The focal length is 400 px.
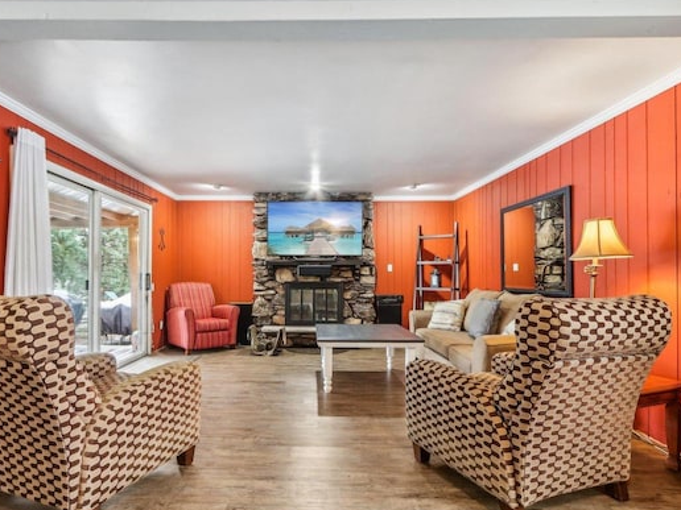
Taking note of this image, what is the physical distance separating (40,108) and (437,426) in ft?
11.6

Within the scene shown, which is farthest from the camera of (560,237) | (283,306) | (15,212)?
(283,306)

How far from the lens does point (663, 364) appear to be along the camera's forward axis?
8.68 feet

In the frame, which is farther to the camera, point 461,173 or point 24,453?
point 461,173

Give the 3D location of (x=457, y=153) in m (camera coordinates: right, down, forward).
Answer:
(1.22, -1.06, 4.25)

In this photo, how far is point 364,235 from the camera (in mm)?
6204

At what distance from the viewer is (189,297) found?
5.70 meters

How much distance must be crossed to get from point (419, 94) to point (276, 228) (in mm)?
3632

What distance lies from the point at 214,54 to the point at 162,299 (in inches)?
165

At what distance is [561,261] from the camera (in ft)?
12.0

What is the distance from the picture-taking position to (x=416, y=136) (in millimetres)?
3671

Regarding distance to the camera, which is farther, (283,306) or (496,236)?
(283,306)

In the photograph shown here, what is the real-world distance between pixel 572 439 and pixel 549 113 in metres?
2.48

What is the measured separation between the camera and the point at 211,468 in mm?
2194

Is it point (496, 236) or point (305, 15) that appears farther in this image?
point (496, 236)

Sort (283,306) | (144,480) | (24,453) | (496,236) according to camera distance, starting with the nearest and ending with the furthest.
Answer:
(24,453), (144,480), (496,236), (283,306)

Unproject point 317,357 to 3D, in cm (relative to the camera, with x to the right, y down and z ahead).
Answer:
(-31, 135, 515)

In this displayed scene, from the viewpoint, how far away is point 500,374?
2066 millimetres

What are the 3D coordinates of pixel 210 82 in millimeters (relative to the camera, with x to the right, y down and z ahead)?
(-853, -1129, 2560)

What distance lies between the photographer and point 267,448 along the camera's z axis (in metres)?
2.45

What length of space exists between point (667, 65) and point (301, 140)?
2612mm

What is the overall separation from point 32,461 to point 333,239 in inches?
188

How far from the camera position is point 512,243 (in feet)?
14.9
